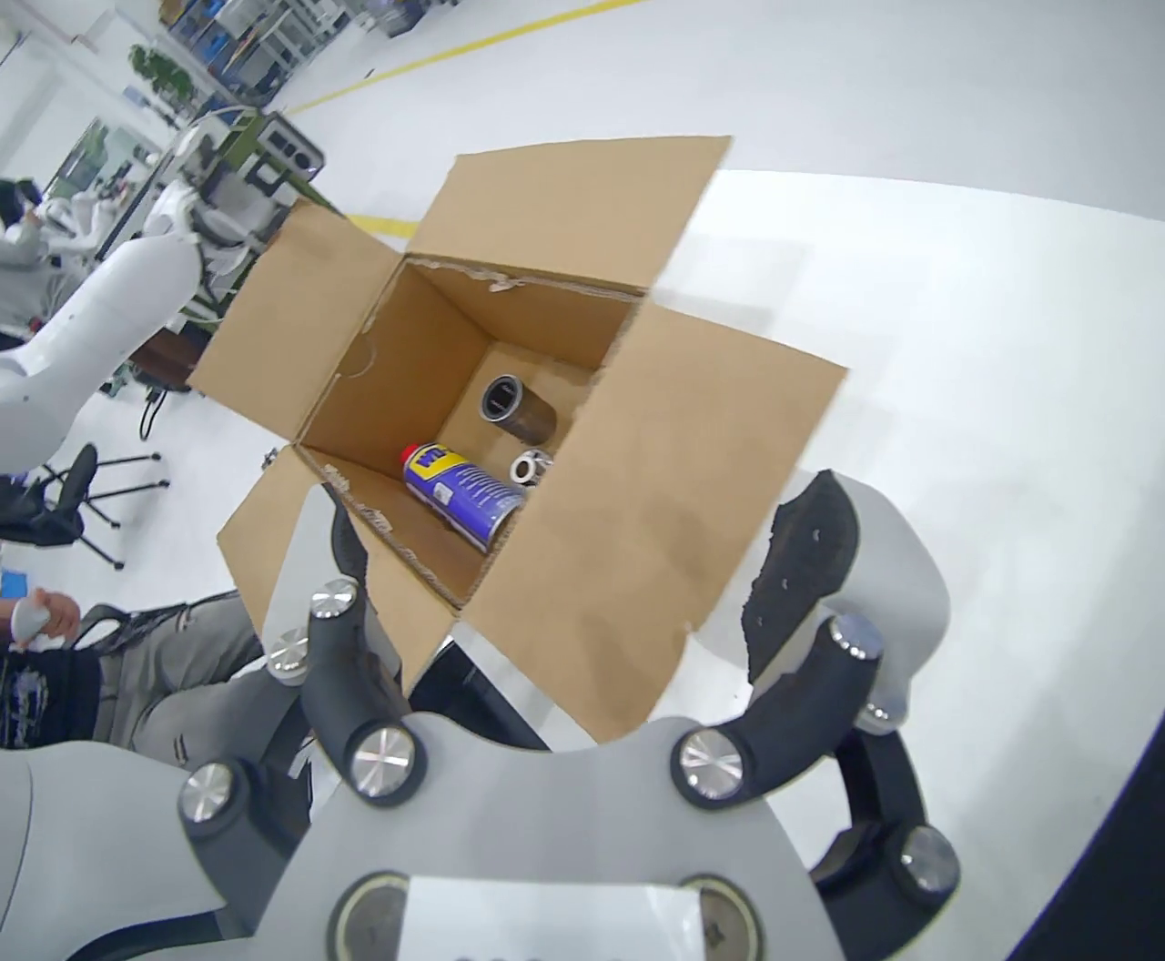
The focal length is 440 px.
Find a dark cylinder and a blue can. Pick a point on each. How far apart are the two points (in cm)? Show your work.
Dark cylinder: pixel (517, 410), depth: about 42.3 cm
Blue can: pixel (464, 492), depth: about 41.8 cm
Gap in the image plane: about 9.4 cm
Depth gap = 42.3 - 41.8 = 0.5 cm
Total distance = sqrt(gap in the image plane^2 + depth gap^2) = sqrt(9.4^2 + 0.5^2) = 9.4 cm
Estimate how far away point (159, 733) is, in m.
0.709
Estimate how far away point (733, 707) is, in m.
0.316
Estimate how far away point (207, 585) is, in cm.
187.9
